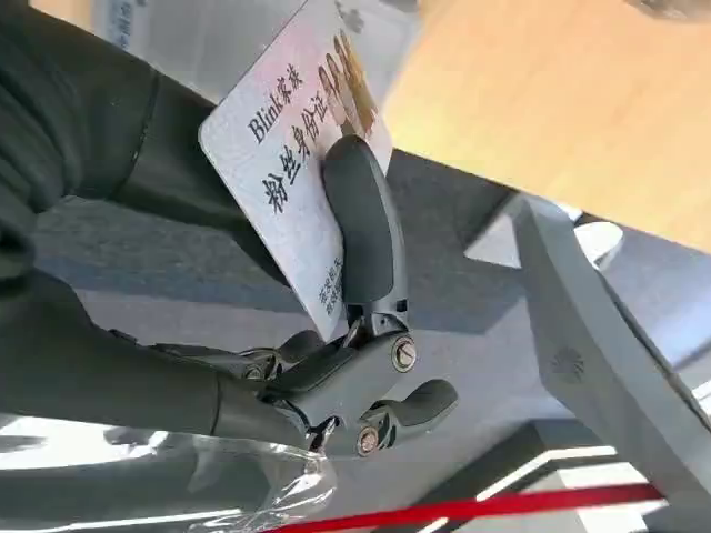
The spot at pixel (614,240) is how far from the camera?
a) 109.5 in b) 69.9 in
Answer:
b) 69.9 in
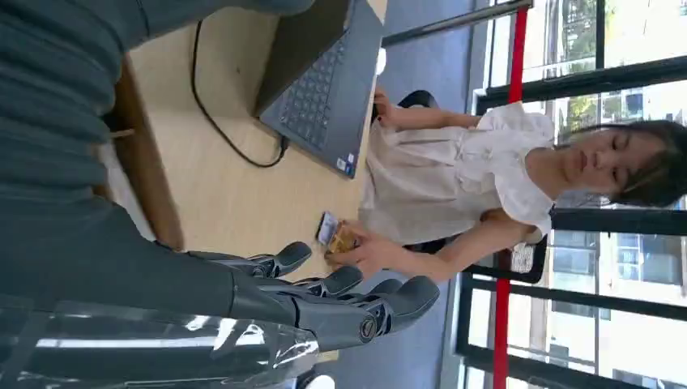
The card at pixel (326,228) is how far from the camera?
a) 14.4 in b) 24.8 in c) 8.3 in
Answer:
b) 24.8 in
